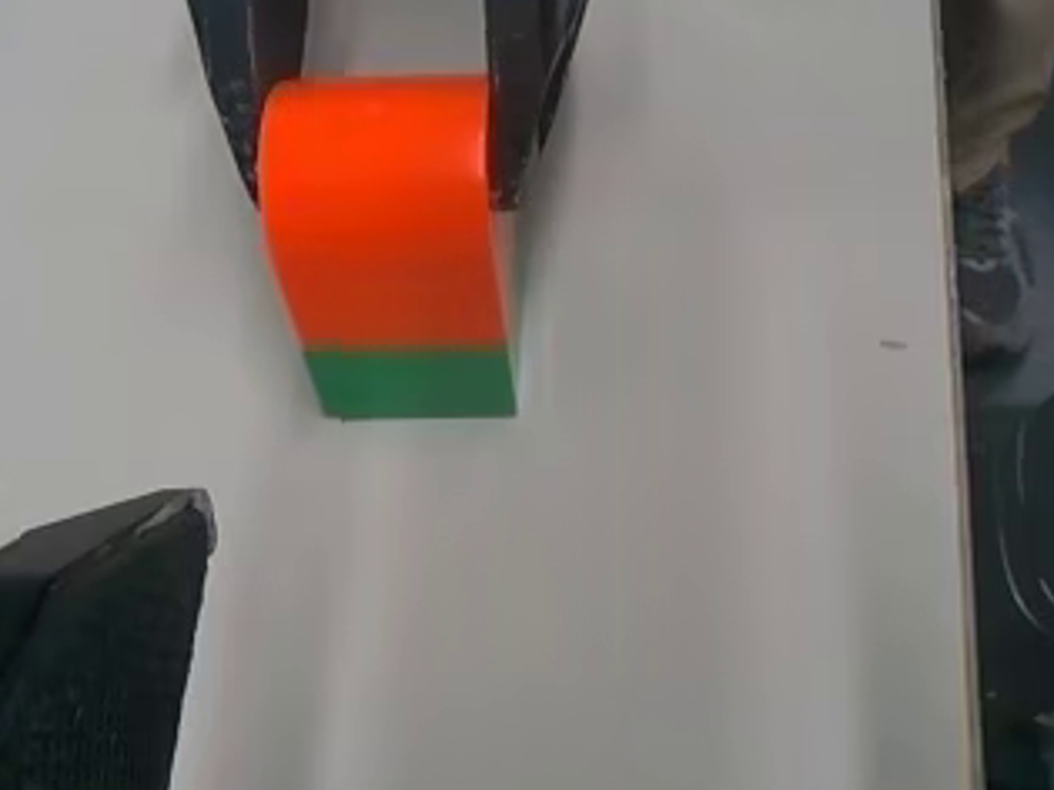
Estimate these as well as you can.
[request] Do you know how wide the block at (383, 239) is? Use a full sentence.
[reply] The real-world width of the block at (383, 239) is close to 3.2 cm.
